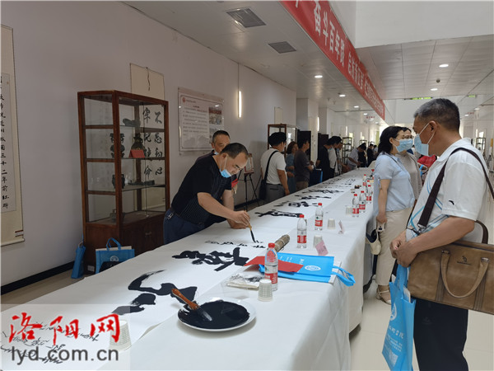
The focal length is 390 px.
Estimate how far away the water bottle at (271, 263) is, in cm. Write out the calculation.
Endpoints: (273, 243), (273, 291)
Physical span ≈ 23.3 cm
Apparent span = 291 - 243 = 48 px
Depth = focal length · physical span / apparent span = 390 · 23.3 / 48 = 189.3 cm
